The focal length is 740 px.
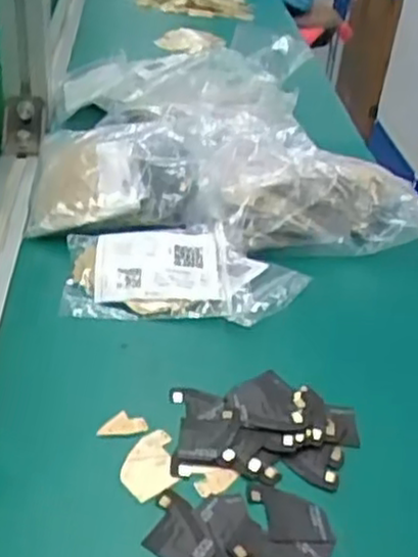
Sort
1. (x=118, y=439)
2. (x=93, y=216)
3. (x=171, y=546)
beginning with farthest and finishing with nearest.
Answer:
(x=93, y=216)
(x=118, y=439)
(x=171, y=546)

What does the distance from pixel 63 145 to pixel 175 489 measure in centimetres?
32.6

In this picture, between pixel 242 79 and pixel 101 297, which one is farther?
pixel 242 79

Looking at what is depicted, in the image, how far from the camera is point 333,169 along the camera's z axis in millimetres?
556

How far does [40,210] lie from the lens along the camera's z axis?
1.695ft

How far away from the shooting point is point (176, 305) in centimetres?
46.4

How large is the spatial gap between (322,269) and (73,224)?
179 millimetres

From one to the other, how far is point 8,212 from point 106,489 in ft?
0.881

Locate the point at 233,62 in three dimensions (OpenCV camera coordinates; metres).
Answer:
(0.024, -0.214, 0.733)

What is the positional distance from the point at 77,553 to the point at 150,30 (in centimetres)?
89.5

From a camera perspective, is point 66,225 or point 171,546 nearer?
point 171,546

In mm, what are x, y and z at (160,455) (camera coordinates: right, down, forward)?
(-24, 89, 371)

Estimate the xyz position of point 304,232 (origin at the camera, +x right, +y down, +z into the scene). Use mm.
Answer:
(69, -33, 541)

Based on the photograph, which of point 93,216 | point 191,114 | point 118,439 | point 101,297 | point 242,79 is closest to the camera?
point 118,439

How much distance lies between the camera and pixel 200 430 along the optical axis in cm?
38.6

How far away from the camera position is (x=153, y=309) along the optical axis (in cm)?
46.2

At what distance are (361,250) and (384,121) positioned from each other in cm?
169.3

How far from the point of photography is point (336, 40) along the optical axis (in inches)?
83.59

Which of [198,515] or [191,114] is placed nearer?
[198,515]

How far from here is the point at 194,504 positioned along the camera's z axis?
0.349m

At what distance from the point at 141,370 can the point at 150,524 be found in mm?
99

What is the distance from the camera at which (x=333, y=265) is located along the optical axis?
1.751 feet

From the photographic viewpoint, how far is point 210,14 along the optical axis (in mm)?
1069
